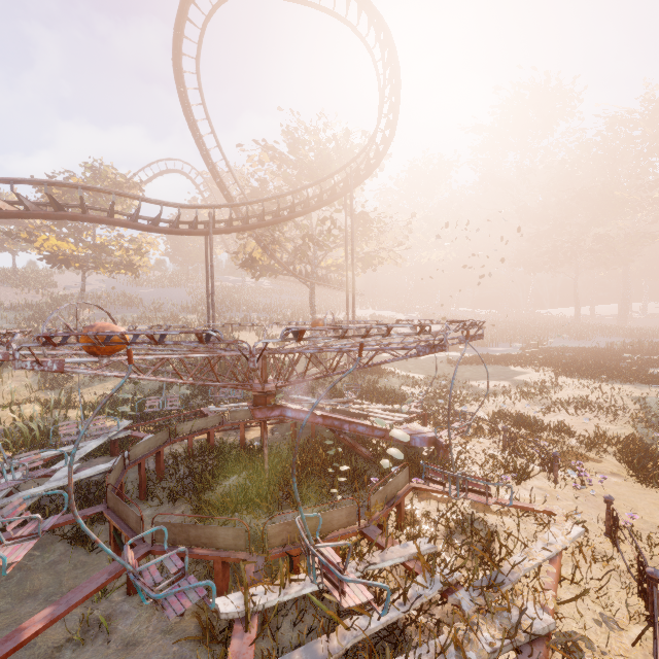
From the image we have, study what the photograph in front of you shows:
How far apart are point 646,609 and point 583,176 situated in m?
69.1

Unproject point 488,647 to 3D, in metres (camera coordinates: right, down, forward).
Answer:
(1.62, 3.23, 3.35)

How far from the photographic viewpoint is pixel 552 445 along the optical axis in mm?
10203

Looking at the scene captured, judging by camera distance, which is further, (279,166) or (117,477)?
(279,166)

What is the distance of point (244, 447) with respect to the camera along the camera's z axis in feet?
37.0

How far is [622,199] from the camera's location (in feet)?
143

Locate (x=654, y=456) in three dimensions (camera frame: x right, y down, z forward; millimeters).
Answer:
(9436, 3694, 9570)

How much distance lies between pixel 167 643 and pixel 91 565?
328 cm

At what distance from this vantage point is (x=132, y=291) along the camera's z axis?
173 ft

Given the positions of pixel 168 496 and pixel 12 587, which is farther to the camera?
pixel 168 496

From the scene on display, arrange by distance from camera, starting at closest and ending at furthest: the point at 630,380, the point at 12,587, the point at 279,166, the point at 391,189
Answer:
1. the point at 12,587
2. the point at 630,380
3. the point at 279,166
4. the point at 391,189

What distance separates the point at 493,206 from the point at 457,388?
178 ft

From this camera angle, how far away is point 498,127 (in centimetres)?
5922

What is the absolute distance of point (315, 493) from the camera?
25.6 ft

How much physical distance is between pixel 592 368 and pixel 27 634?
23910mm

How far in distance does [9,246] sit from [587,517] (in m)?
61.9

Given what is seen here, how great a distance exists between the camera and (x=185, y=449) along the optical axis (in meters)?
11.0

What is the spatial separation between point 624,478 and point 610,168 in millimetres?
59604

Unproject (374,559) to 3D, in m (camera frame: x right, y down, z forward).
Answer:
(0.63, 3.24, 4.64)

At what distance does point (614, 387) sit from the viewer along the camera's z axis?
1437 cm

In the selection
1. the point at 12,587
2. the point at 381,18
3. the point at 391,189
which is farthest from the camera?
the point at 391,189

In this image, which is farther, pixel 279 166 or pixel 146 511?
pixel 279 166

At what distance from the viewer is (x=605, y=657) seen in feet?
12.8
